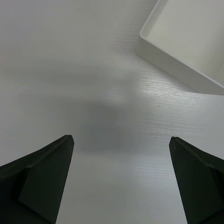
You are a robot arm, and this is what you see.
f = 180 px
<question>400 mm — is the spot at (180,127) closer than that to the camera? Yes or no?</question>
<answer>yes</answer>
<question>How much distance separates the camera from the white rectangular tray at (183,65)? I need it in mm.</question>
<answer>183 mm</answer>
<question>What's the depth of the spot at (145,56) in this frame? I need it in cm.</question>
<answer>24.8 cm</answer>
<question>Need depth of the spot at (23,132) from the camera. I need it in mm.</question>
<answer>307 mm</answer>
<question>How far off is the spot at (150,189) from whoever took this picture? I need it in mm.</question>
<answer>299 mm</answer>
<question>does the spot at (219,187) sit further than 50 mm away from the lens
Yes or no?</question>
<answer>yes</answer>
